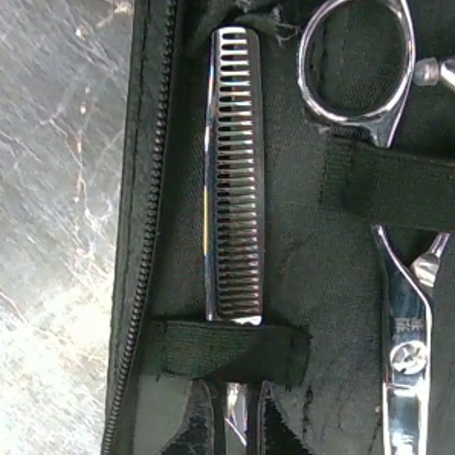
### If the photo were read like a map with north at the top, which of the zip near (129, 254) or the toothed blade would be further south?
The zip

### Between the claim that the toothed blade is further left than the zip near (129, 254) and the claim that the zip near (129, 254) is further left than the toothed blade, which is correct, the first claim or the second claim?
The second claim

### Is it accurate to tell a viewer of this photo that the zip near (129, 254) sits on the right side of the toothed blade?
No

